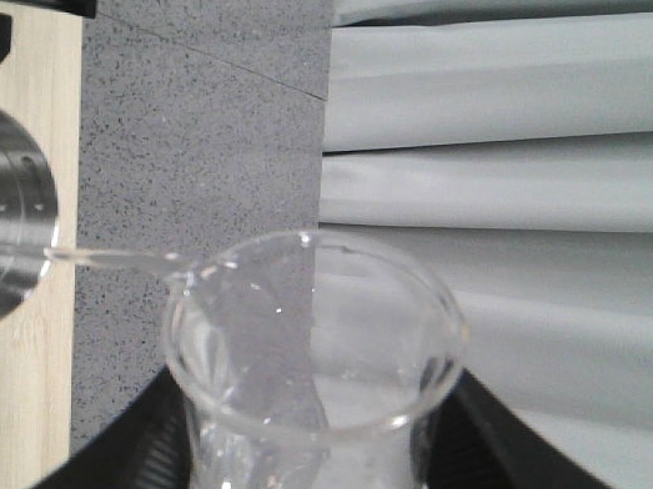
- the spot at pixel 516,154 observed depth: 0.540 metres
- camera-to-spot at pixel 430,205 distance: 0.546 metres
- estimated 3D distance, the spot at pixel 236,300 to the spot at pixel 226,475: 0.036 metres
